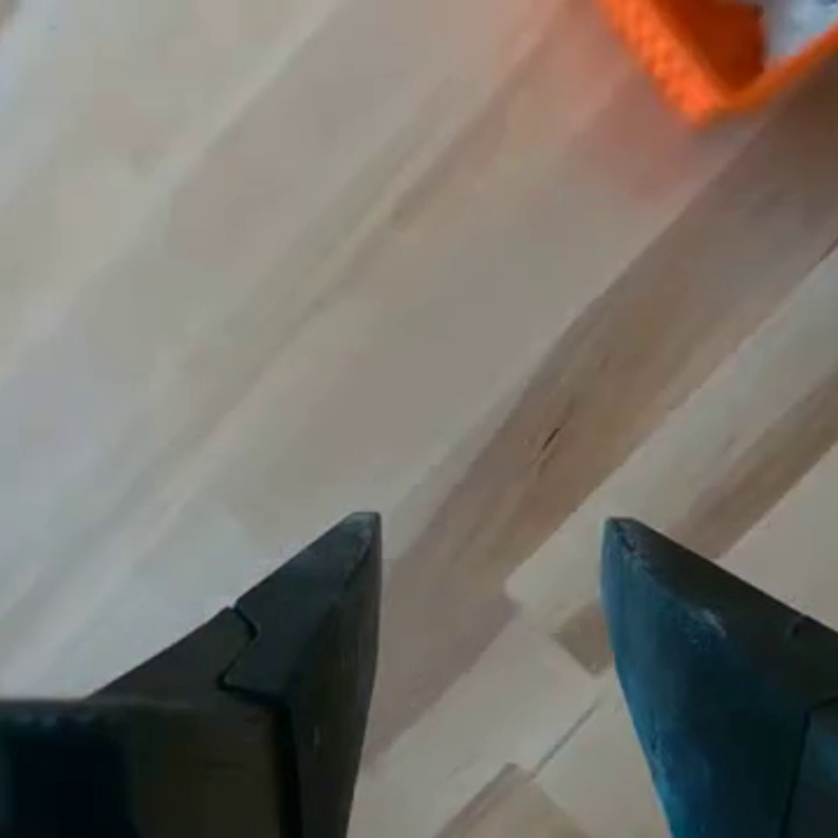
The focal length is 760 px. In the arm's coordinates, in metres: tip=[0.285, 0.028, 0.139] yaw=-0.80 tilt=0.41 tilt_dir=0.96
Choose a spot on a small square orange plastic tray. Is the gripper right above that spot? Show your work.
Small square orange plastic tray: at (690, 57)
Spot straight below the gripper: (501, 508)
Offset right in the image: about 0.049 m
Offset up in the image: about 0.120 m
Image right, in the arm's axes = (cos(yaw), sin(yaw)) = (cos(-0.80), sin(-0.80)) = (0.697, -0.717)
Image up, in the arm's axes = (-sin(yaw), cos(yaw)) = (0.717, 0.697)
Move = offset right * image right + offset up * image up = 0.049 * (0.697, -0.717) + 0.120 * (0.717, 0.697) = (0.120, 0.049) m
New position = tip + move = (0.285, 0.028) + (0.120, 0.049) = (0.405, 0.077) m
Length of the move = sqrt(0.120^2 + 0.049^2) = 0.130 m
Lined up (within 0.02 m)? 0.130 >= 0.02, so no
